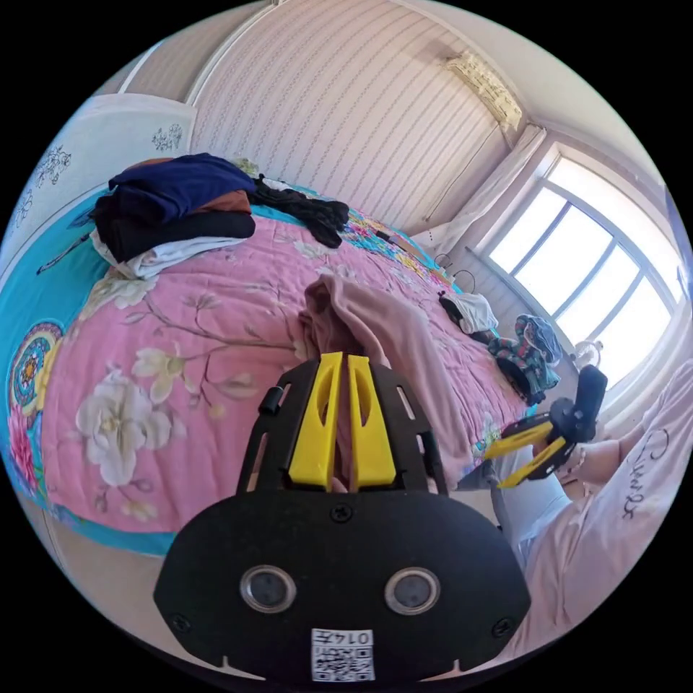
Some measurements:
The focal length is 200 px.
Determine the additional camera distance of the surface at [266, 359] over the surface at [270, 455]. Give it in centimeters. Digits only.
20.7
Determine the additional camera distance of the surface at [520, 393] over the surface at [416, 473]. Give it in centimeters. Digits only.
64.2
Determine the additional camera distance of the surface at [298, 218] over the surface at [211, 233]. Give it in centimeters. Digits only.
41.3
